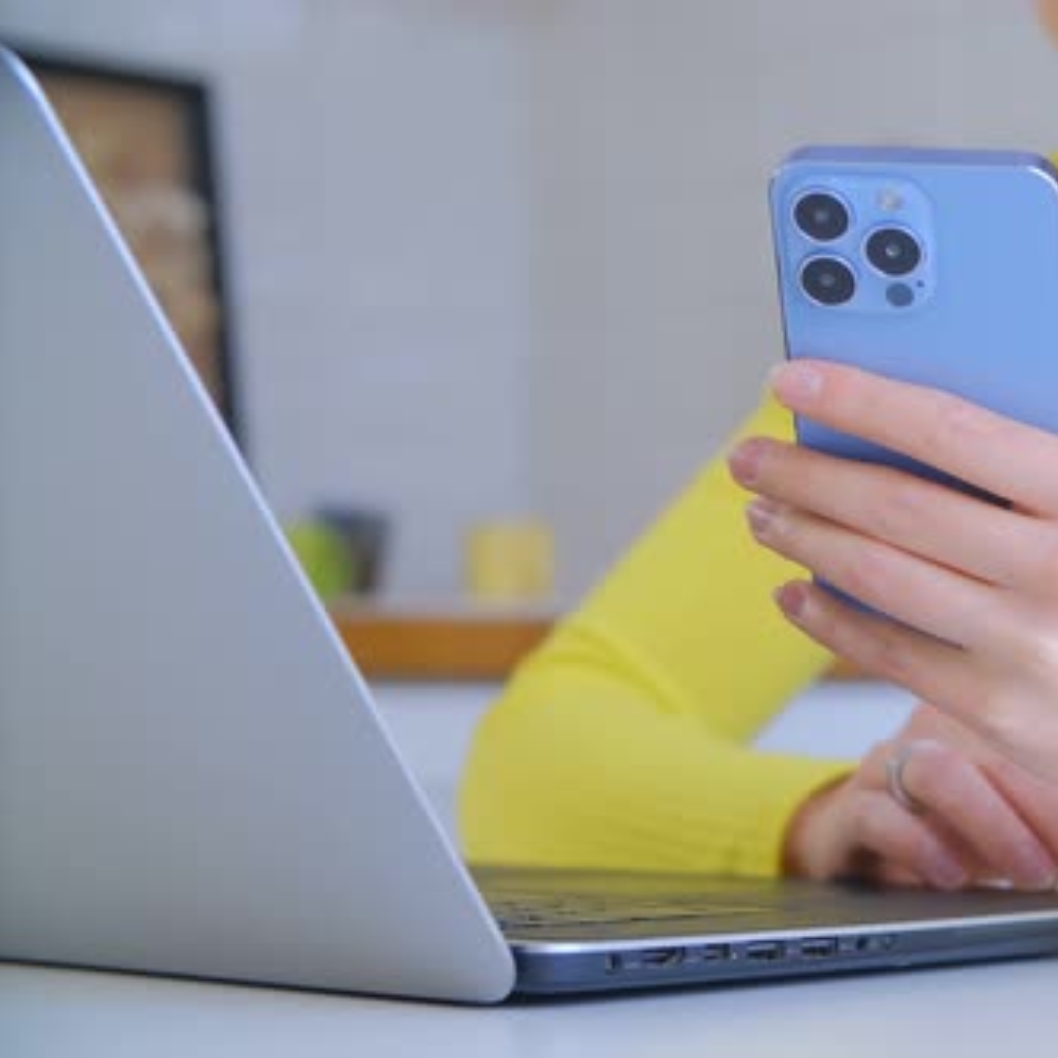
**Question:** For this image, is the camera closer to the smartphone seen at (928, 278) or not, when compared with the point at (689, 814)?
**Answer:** Yes

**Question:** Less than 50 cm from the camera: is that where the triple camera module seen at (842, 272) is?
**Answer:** No

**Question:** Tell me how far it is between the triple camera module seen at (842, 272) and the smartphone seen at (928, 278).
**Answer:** Close to 23 mm.

